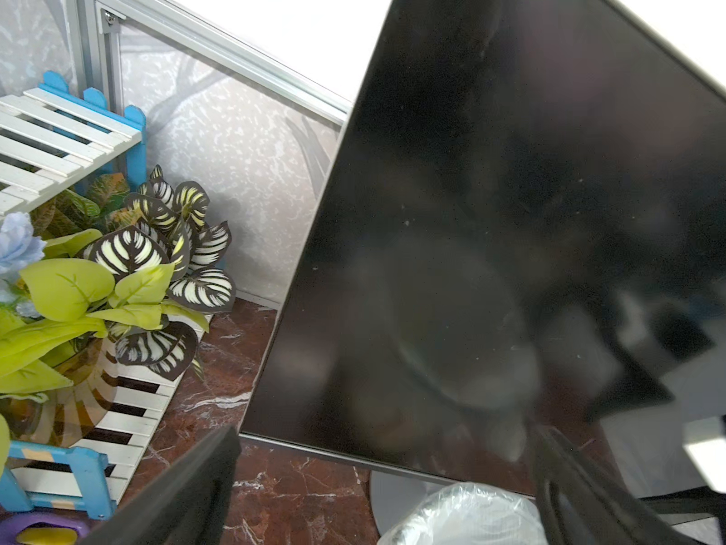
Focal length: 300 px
depth at the leafy plant at 137,251 - 26.1 centimetres
camera range to the spot at 506,45 - 9.1 centimetres
estimated depth of the spot at 512,66 - 9.4 centimetres
sensor-to-spot at 563,414 distance - 23.3 centimetres
larger camera distance the spot at 40,234 or the spot at 669,97 - the spot at 40,234
less depth (the spot at 455,277 vs the spot at 92,147) - the spot at 455,277
